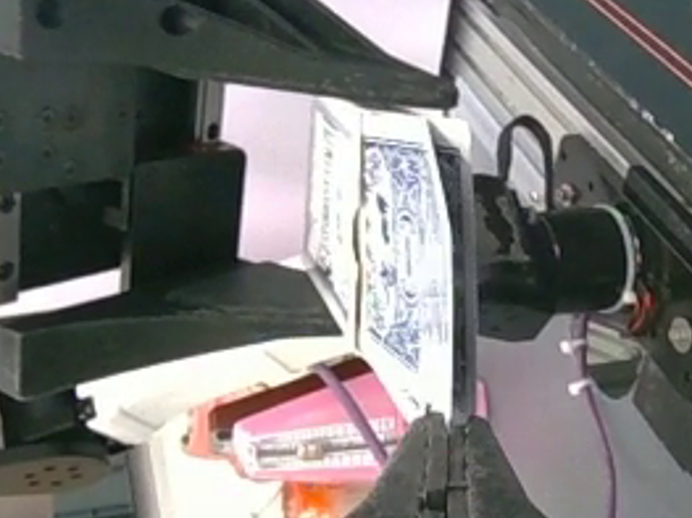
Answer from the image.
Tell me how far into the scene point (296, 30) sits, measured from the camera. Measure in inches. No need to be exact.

12 inches

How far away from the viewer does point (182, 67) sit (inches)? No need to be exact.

11 inches

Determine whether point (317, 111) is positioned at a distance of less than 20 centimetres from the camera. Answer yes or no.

no

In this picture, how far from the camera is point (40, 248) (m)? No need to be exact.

0.31 metres

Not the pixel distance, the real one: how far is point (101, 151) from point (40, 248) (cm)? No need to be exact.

3 centimetres

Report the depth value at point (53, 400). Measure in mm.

584 millimetres

